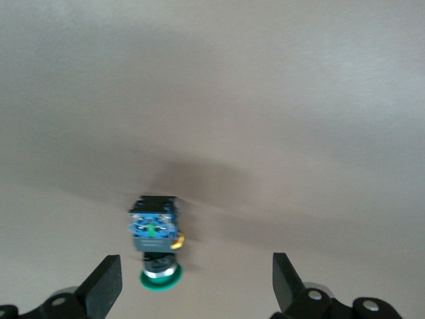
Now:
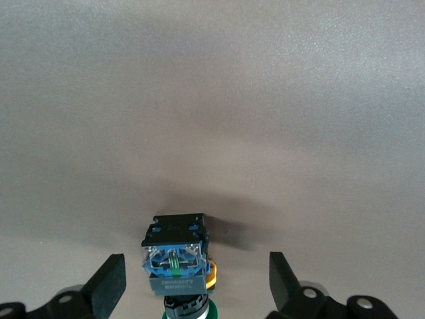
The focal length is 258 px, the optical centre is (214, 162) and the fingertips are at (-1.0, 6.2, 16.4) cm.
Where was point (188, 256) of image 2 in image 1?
[161, 223]
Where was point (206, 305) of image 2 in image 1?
[173, 263]
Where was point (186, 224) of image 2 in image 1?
[162, 202]
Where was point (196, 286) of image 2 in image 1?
[165, 246]
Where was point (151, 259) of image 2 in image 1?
[134, 223]
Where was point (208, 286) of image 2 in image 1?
[175, 247]
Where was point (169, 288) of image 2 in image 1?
[145, 246]
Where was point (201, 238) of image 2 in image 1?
[172, 212]
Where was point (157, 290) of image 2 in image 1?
[137, 247]
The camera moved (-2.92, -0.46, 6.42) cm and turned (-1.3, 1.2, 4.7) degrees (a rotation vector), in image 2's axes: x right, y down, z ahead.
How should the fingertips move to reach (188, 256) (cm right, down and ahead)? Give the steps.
In image 1: (161, 223)
Lens distortion: small
Corrected for the turn = (161, 223) rotated by (1.3, -1.2, -4.7) degrees = (161, 221)
Disparity in y = 221 - 256 = -35 px
Pixels from centre = 221 - 162 = 59 px
Depth = (focal length × move down - pixels from centre × move ahead) / disparity = (258 × (-0.46) - 59 × 6.42) / (-35) = (-118.68 - 378.78) / (-35) = -497.46 / (-35) = 14.2 cm
Right of the camera = (x - centre x) × depth / focal length = (188 - 214) × 14.2 / 258 = -1.4 cm
Down from the camera = (y - centre y) × depth / focal length = (256 - 162) × 14.2 / 258 = 5.2 cm
Offset = (right, down, depth) - fingertips = (-1.4, 5.2, 14.2) - (-1.0, 6.2, 16.4) = (-0.4, -1.0, -2.2) cm
Between the fingers? maybe
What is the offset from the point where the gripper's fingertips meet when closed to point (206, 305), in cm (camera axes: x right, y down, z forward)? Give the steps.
In image 1: (173, 263)
Lens distortion: small
Corrected for the turn = (173, 263) rotated by (1.3, -1.2, -4.7) degrees = (176, 260)
Disparity in y = 260 - 305 = -45 px
Pixels from centre = 260 - 162 = 98 px
Depth = (focal length × move down - pixels from centre × move ahead) / disparity = (258 × (-0.46) - 98 × 6.42) / (-45) = (-118.68 - 629.16) / (-45) = -747.84 / (-45) = 16.6 cm
Right of the camera = (x - centre x) × depth / focal length = (206 - 214) × 16.6 / 258 = -0.5 cm
Down from the camera = (y - centre y) × depth / focal length = (305 - 162) × 16.6 / 258 = 9.2 cm
Offset = (right, down, depth) - fingertips = (-0.5, 9.2, 16.6) - (-1.0, 6.2, 16.4) = (0.5, 3.0, 0.2) cm
Between the fingers? no
